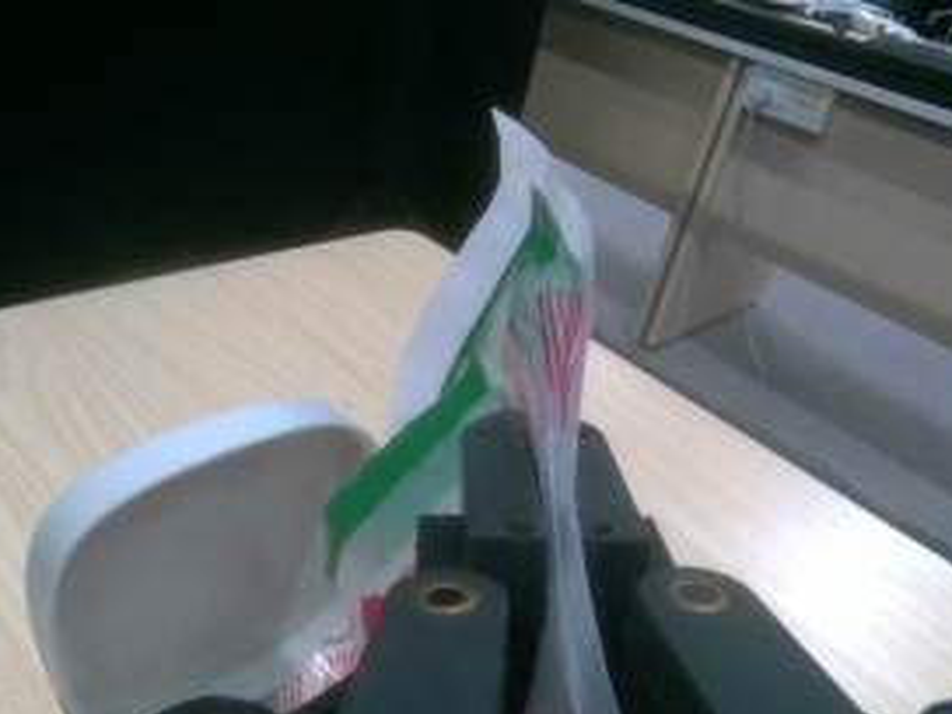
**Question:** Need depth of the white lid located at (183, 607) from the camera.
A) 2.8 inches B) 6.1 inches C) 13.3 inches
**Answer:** B) 6.1 inches

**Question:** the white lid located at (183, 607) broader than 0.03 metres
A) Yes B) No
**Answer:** A) Yes

